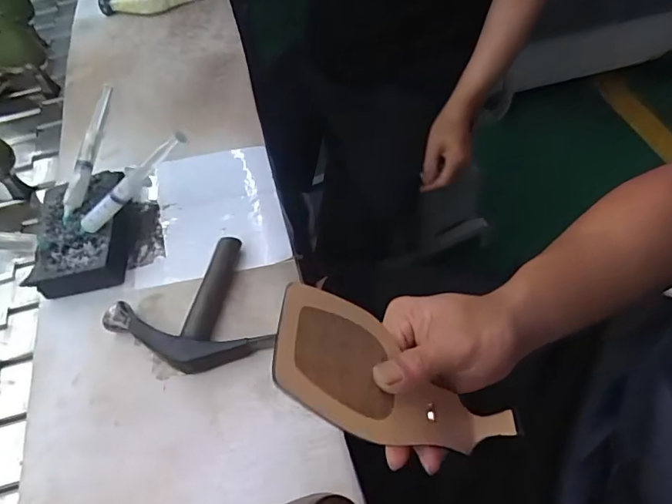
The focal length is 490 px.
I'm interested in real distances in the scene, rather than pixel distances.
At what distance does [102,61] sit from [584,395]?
2.514 ft

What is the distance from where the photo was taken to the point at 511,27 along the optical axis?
0.724 metres

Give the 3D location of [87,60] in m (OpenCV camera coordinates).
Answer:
(-0.374, -0.288, 0.737)

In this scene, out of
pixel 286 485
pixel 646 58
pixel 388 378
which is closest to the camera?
pixel 388 378

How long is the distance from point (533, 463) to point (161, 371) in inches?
12.90

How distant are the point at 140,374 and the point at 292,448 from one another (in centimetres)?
15.0

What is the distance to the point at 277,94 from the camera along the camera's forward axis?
104.9 centimetres

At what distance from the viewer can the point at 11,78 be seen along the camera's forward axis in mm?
736

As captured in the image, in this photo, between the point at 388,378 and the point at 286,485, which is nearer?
the point at 388,378

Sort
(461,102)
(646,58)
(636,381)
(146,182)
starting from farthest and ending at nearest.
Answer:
(646,58) > (461,102) > (146,182) > (636,381)

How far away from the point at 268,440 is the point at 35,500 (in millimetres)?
181

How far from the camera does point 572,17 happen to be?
1.314 m

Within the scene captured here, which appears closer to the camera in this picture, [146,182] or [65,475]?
[65,475]

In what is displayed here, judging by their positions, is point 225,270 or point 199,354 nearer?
point 199,354

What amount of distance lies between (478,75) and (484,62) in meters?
0.019

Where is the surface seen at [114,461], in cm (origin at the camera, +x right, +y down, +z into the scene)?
(-17.2, 16.3, 38.0)

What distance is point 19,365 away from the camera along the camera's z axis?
50.0cm

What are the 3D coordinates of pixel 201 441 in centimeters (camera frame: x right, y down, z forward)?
(-10.6, 14.9, 38.4)

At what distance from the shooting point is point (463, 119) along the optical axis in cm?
75.7

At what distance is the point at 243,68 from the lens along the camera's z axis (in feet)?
2.215

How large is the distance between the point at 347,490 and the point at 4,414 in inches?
13.70

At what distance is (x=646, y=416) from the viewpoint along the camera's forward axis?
1.206ft

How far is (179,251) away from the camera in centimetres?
49.5
